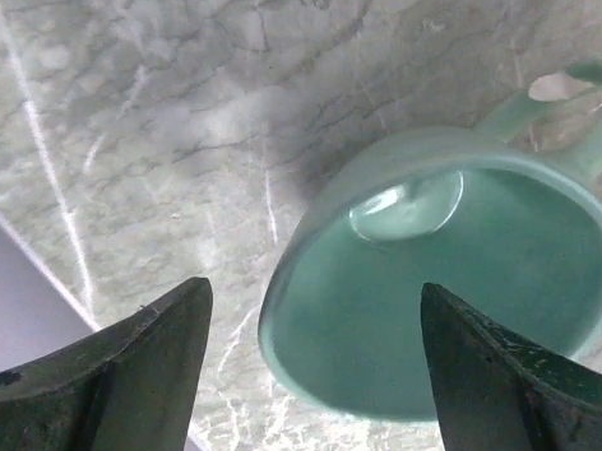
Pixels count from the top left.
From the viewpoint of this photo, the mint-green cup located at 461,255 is 167 mm away.
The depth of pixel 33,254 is 200 mm.
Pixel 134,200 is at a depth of 182 mm.
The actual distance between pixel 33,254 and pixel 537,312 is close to 184 mm.
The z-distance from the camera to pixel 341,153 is 166 mm.
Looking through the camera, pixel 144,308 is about 117 mm away.
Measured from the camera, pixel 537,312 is 140 mm away.
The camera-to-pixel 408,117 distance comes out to 157 mm.
